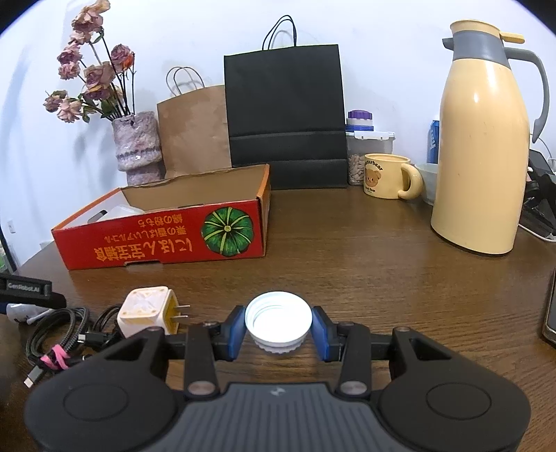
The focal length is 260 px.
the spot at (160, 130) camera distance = 597 millimeters
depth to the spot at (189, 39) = 496 millimeters
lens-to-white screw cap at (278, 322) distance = 136 millimeters
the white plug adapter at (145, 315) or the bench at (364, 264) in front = The white plug adapter
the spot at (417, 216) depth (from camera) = 379 millimeters
